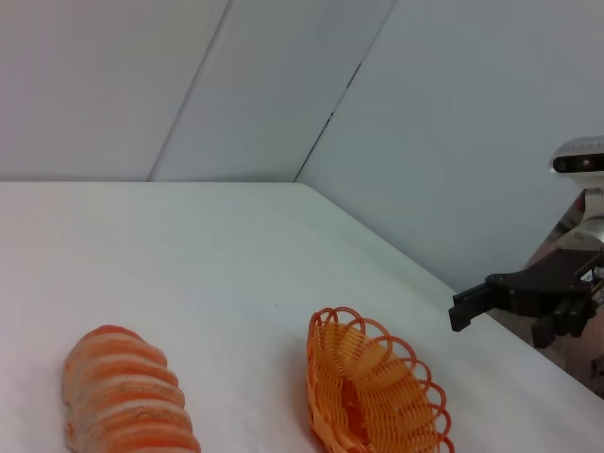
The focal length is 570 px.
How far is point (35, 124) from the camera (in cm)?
49.5
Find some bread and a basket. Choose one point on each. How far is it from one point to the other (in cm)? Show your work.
Bread: pixel (123, 395), depth ~ 30.5 cm
Basket: pixel (372, 392), depth ~ 46.9 cm
Offset across the image ~ 15.9 cm
Depth offset = 46.9 - 30.5 = 16.4 cm
Straight-line distance = sqrt(offset across the image**2 + depth offset**2) = sqrt(15.9**2 + 16.4**2) = 22.8 cm
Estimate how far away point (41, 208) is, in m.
0.498
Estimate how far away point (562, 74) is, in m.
0.810
